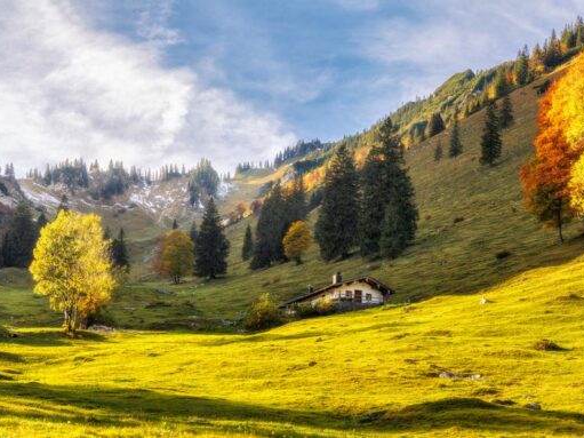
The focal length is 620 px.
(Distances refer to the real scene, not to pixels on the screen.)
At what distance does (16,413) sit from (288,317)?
5554 centimetres

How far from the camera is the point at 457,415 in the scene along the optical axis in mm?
25623

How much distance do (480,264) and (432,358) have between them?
149 feet

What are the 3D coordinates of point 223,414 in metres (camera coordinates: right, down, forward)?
(-2.89, 8.15, 25.90)

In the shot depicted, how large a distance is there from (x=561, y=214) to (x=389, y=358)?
4843 cm

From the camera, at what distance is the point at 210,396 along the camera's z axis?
3115cm

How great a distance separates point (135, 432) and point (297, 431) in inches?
227

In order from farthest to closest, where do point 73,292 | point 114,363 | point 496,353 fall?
point 73,292, point 114,363, point 496,353

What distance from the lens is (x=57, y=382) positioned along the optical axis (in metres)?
35.7

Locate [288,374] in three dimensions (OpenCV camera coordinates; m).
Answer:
(-0.26, 9.26, 37.24)

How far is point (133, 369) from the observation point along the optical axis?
42.3 m

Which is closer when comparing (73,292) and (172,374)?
(172,374)

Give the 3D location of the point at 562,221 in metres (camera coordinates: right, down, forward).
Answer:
(33.78, 0.29, 80.45)

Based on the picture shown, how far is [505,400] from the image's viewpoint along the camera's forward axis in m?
27.7

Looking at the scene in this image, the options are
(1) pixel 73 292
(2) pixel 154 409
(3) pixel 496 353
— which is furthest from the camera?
(1) pixel 73 292

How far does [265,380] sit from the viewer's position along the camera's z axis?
118 feet

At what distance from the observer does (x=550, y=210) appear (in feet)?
261

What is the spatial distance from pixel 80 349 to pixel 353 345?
25450mm

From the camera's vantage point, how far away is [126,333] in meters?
71.9

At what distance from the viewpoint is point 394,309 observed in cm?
6830

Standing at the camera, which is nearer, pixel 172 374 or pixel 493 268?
pixel 172 374

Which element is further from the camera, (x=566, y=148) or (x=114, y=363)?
(x=566, y=148)

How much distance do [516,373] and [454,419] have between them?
33.3 feet
